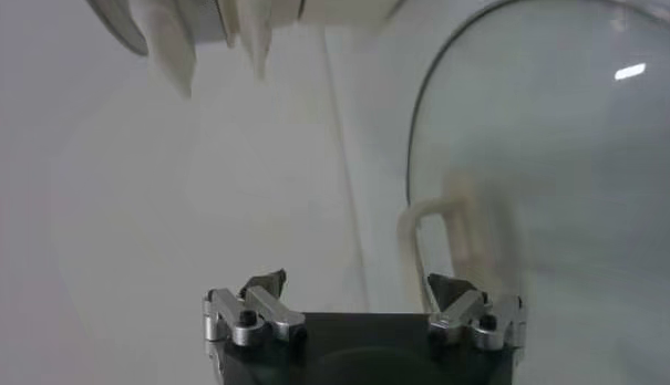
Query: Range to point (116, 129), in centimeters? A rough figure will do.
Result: 55
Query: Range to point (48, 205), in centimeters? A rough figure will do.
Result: 54
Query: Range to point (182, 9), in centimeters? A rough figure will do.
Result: 23
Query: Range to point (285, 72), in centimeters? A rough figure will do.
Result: 58
